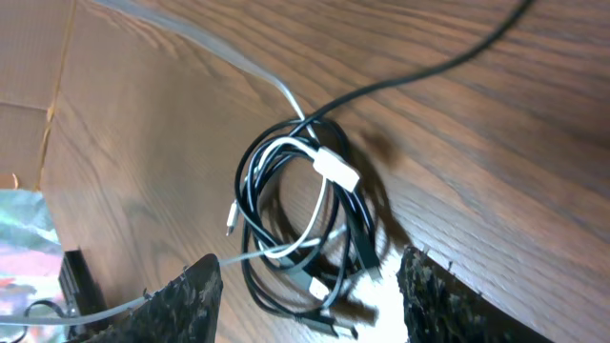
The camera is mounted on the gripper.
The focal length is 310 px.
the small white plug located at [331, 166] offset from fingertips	Right by 1.6 cm, up by 0.1 cm, forward by 8.8 cm.
